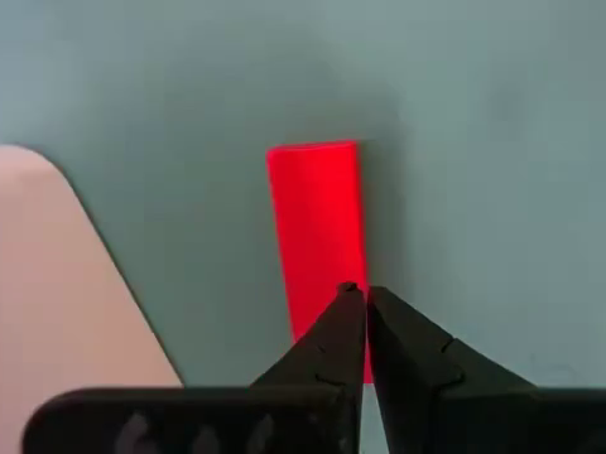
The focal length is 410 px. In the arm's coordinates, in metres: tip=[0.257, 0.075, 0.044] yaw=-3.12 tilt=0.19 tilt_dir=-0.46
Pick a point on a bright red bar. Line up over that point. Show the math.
Bright red bar: at (316, 254)
Spot straight below the gripper: (374, 264)
Gap right in the image ≈ -0.017 m
Gap up in the image ≈ 0.007 m
Image right, in the arm's axes = (cos(yaw), sin(yaw)) = (cos(-3.12), sin(-3.12)) = (-1.000, -0.022)
Image up, in the arm's axes = (-sin(yaw), cos(yaw)) = (0.022, -1.000)
Move = gap right * image right + gap up * image up = -0.017 * (-1.000, -0.022) + 0.007 * (0.022, -1.000) = (0.017, -0.007) m
New position = tip + move = (0.257, 0.075) + (0.017, -0.007) = (0.274, 0.068) m
Distance to move = sqrt(0.017^2 + (-0.007)^2) = 0.018 m
Lined up already (within 0.02 m)? 0.018 < 0.02, so yes
